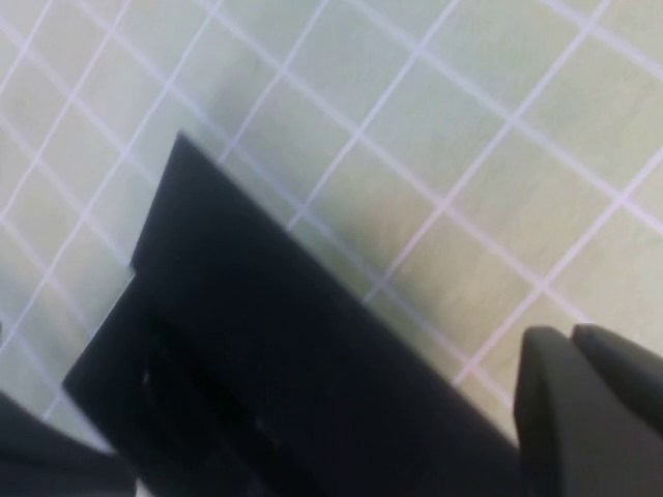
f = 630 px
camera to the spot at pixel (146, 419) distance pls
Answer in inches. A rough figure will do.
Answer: About 11in
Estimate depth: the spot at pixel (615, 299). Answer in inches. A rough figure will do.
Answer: About 10in
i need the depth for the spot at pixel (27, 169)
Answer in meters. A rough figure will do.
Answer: About 0.36m
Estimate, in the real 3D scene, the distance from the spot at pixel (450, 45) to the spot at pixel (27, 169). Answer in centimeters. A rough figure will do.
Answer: About 24cm
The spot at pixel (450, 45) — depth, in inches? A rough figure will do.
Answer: About 11in
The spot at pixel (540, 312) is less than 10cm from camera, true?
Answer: No
